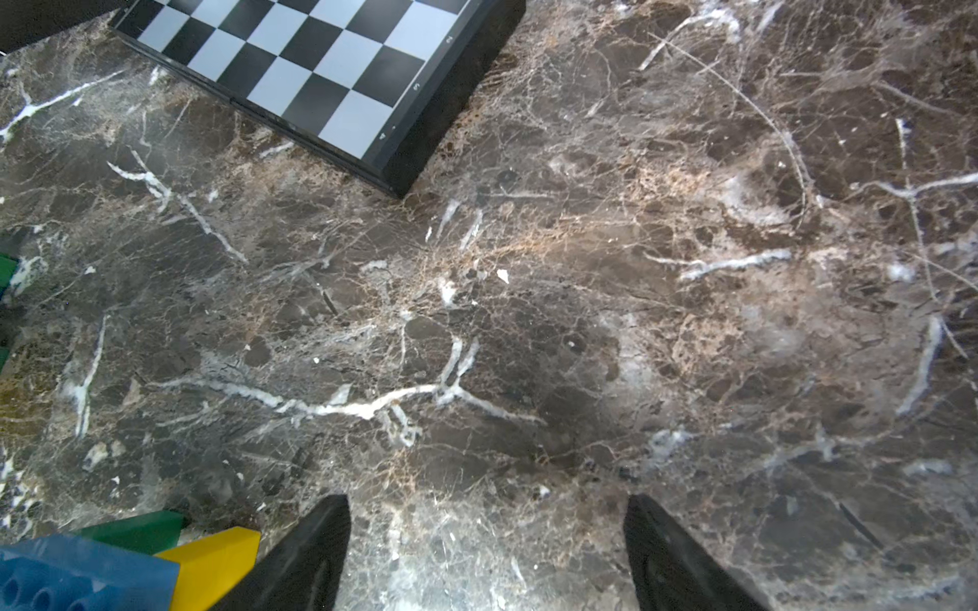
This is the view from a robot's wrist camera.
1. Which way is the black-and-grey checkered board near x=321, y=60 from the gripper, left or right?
left
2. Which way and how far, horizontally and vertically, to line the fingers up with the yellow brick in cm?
left: 11.7 cm; down: 6.7 cm
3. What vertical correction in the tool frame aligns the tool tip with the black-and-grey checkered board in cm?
up: 12.2 cm
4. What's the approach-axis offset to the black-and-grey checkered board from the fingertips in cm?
~18.2 cm
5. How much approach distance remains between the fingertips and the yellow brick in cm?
~2.5 cm
